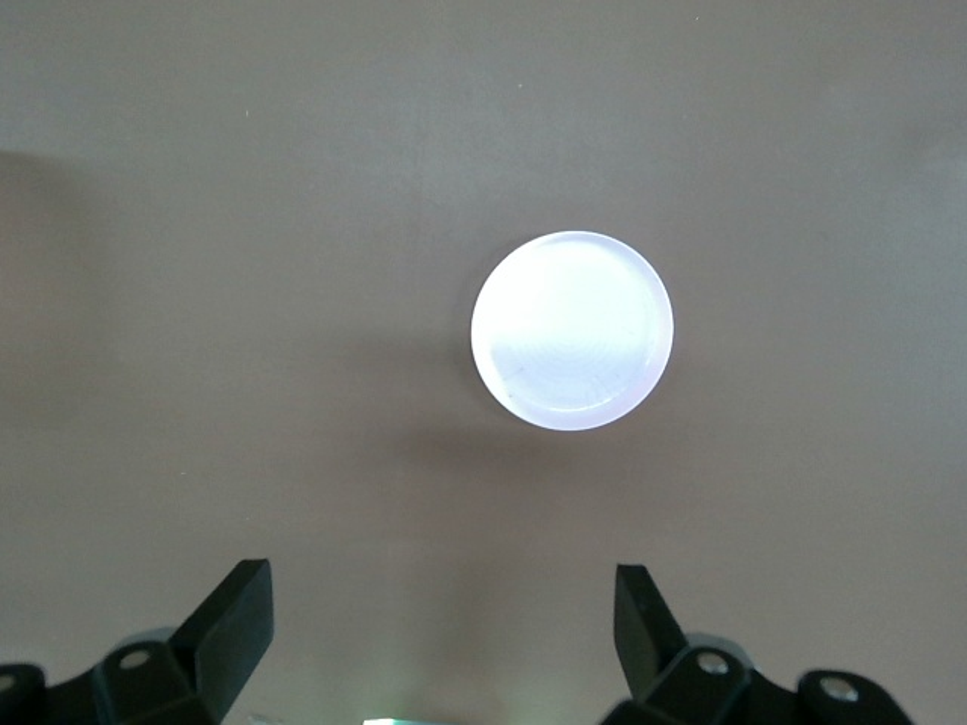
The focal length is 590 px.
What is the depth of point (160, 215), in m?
0.53
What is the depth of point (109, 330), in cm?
54.8
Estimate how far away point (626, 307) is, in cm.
53.8
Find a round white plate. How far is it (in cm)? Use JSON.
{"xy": [571, 325], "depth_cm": 54.3}
